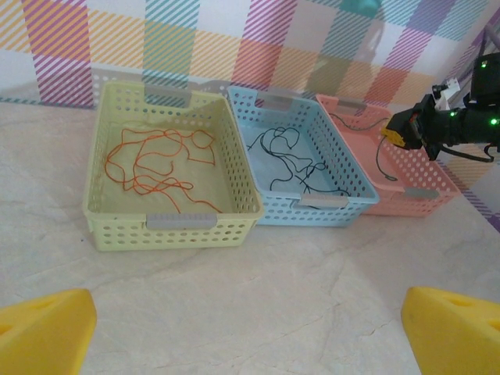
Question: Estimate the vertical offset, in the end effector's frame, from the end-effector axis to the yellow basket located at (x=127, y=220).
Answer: It's 4.0 inches down.

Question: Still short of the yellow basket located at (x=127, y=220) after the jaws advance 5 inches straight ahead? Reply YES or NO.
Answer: YES

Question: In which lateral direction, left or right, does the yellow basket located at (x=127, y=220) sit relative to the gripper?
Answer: Going by the photo, left.

